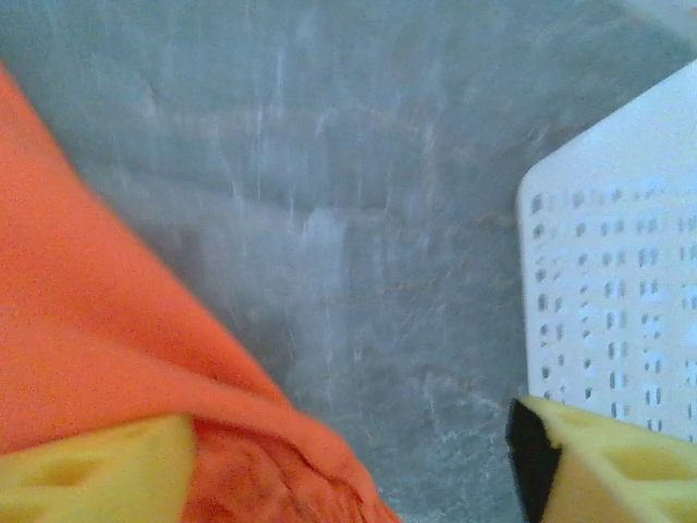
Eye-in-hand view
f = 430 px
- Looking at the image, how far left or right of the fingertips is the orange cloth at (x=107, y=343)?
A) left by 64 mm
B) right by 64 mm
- A) left by 64 mm
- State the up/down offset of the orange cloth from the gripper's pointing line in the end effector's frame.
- up by 4 mm
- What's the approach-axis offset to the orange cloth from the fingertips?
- 22 mm
